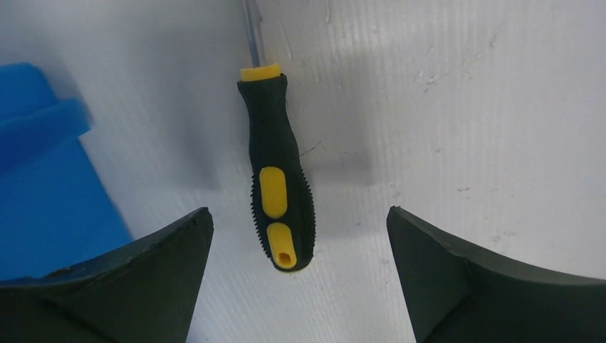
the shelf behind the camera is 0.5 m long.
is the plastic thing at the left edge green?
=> no, it's blue
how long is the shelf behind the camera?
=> the shelf behind the camera is 0.5 m long.
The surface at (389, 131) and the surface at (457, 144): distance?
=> About 3.9 cm
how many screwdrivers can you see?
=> just one
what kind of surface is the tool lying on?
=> a pale, whitish flat surface
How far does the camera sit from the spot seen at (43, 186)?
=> About 12.0 cm
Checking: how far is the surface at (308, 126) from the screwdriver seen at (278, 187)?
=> About 3.6 cm
